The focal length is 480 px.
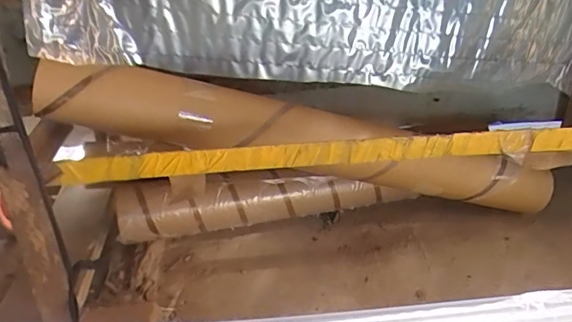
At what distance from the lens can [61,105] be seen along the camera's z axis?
1.934 ft

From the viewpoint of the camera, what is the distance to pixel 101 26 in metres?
0.613

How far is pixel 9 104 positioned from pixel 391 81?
18.99 inches

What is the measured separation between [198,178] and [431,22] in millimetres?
397

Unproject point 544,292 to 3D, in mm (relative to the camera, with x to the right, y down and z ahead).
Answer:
(167, 85, 309)

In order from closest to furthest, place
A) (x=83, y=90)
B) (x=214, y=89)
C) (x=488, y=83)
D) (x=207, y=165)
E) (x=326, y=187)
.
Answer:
(x=207, y=165) → (x=83, y=90) → (x=214, y=89) → (x=488, y=83) → (x=326, y=187)

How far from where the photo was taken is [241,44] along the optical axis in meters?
0.648

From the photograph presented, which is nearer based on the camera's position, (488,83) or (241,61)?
(241,61)

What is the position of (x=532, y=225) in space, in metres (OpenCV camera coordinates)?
(0.425, 0.111, 0.822)

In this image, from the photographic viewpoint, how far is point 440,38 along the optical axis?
0.677m

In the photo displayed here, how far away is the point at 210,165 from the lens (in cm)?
54.1

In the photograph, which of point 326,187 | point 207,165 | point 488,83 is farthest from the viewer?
point 326,187

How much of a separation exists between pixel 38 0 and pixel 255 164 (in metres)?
0.322

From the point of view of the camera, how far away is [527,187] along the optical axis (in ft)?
2.677

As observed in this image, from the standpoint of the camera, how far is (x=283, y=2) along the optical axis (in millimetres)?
639

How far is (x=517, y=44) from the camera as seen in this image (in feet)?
2.307

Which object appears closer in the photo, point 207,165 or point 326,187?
point 207,165

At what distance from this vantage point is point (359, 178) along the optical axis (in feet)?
2.405

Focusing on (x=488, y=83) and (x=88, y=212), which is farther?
(x=88, y=212)

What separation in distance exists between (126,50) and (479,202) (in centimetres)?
60.9

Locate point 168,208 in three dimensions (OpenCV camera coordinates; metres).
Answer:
(-0.187, 0.076, 0.759)

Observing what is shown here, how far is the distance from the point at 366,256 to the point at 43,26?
0.565 meters

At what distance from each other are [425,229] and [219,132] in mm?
416
